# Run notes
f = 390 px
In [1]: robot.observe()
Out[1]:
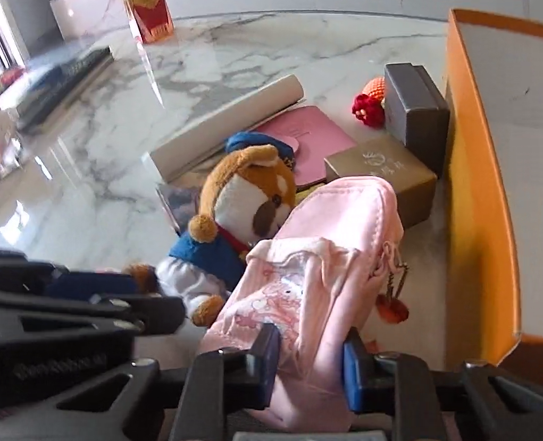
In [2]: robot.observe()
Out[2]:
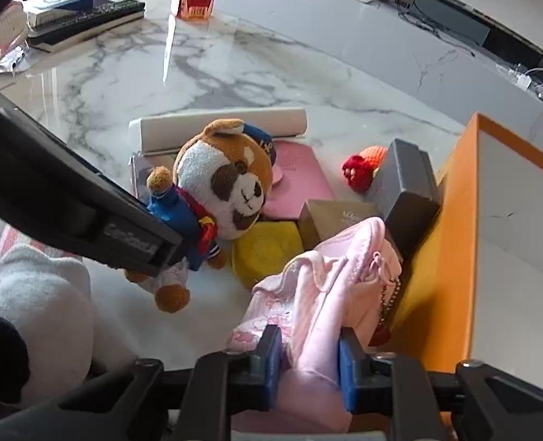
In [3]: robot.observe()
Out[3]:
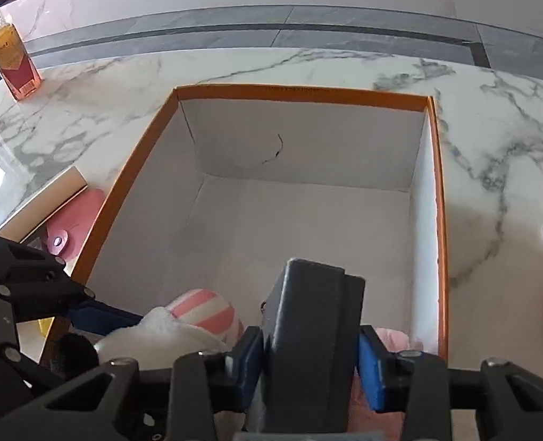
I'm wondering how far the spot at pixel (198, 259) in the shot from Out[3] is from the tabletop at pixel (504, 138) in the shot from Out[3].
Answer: They're about 37.2cm apart.
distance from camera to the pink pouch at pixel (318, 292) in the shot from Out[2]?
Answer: I'd estimate 13.4cm.
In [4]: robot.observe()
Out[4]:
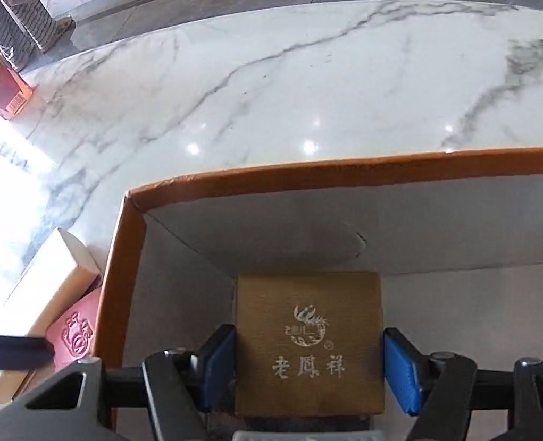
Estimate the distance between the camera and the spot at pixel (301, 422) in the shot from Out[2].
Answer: It's about 11.0cm away.
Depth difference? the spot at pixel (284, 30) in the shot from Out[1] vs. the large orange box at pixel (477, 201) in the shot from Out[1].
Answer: 39.6cm more distance.
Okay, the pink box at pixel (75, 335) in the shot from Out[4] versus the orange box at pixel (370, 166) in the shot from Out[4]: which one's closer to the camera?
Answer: The orange box is closer.
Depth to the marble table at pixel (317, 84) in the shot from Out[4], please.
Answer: Approximately 31.9cm.
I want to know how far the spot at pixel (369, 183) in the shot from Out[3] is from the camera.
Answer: It's roughly 36.8cm from the lens.
